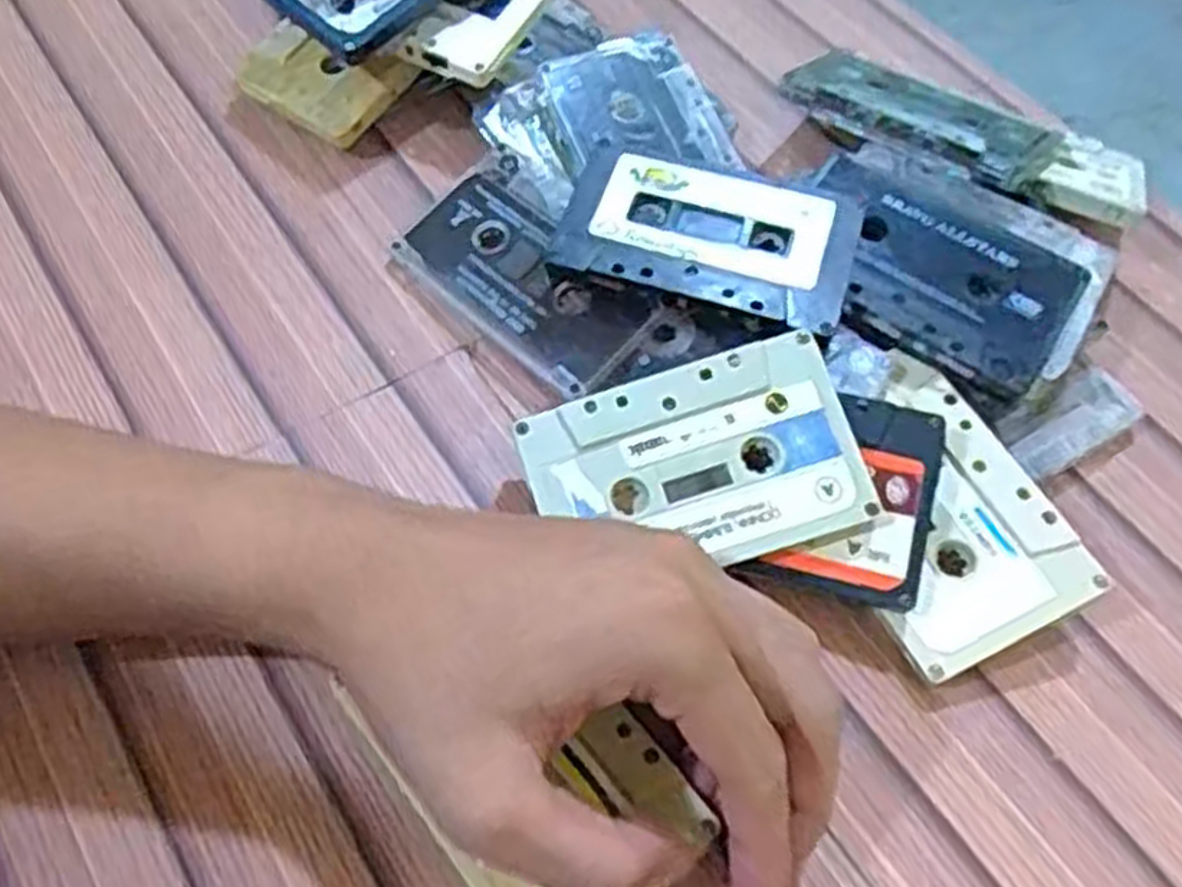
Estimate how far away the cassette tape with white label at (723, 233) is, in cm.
35.4
